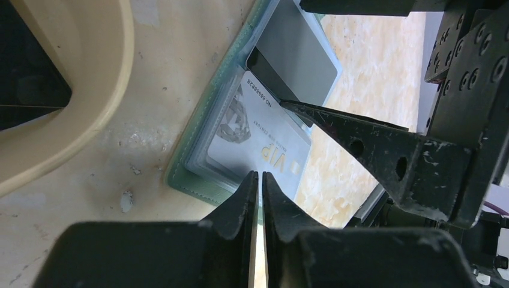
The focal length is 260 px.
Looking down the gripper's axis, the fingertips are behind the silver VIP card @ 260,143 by 2.1 cm.
